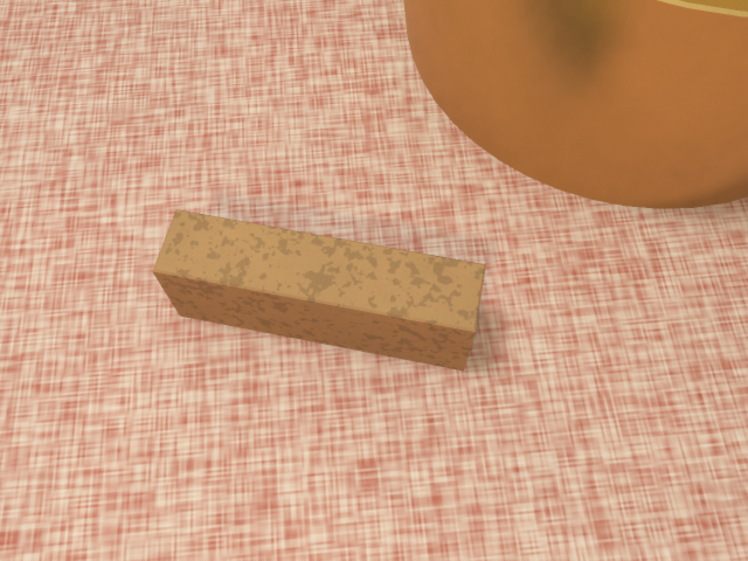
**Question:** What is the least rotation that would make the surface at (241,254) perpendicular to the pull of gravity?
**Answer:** 0 deg.

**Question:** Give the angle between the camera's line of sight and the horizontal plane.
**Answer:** 64 deg.

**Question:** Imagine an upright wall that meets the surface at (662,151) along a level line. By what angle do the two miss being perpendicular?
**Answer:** 86 deg.

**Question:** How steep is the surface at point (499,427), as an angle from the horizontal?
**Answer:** 0 deg.

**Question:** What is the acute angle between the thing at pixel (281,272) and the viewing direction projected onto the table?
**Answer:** 77 deg.

